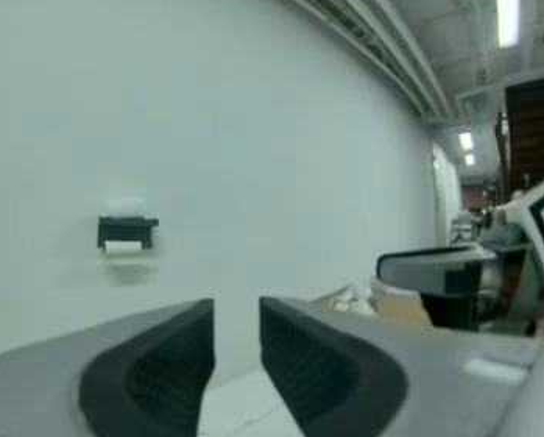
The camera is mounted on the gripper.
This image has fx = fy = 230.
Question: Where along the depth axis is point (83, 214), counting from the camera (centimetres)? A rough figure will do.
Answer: 54 centimetres

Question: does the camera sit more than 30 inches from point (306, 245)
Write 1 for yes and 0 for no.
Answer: 1

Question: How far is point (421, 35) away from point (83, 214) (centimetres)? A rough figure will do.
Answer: 264 centimetres

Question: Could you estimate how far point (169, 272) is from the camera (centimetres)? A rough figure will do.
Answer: 74 centimetres

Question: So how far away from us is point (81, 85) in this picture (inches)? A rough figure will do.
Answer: 20 inches

